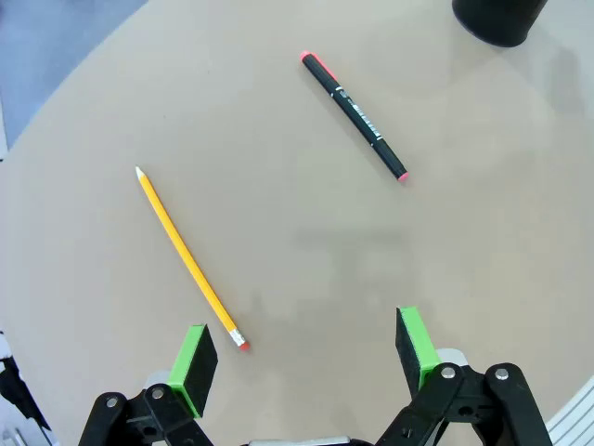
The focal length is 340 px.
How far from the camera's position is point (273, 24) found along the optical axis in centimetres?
27.8

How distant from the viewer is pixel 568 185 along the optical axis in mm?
220

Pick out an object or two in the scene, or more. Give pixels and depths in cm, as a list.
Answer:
- black pen (355,117): 24.9 cm
- yellow pencil (187,256): 26.3 cm

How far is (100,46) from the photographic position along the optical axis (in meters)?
0.317

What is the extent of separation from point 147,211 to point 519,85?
352 millimetres

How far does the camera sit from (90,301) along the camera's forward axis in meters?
0.282

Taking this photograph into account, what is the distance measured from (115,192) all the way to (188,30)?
0.182 m

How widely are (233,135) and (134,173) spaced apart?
0.338ft

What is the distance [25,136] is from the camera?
12.92 inches

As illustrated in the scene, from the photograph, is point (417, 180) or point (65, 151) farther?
point (65, 151)

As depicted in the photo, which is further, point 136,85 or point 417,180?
point 136,85

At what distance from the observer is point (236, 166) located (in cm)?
26.9

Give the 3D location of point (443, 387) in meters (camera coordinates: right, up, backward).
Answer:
(0.044, -0.048, -0.089)

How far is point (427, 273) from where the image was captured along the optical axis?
0.236m

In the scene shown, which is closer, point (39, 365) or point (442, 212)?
point (442, 212)

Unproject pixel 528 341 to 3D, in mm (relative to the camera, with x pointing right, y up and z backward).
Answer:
(185, -89, -216)

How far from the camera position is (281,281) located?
0.832ft

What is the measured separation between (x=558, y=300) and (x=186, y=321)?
311 millimetres
